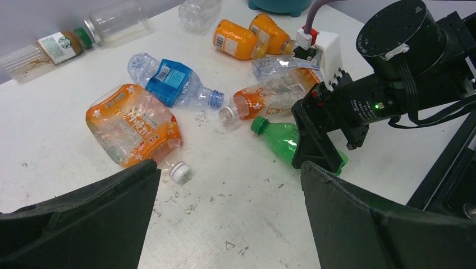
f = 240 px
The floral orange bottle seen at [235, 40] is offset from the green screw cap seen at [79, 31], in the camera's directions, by 13.4 inches to the right, 1.2 inches down and 0.6 inches back.
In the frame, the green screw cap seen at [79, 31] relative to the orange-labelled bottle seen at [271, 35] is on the left.
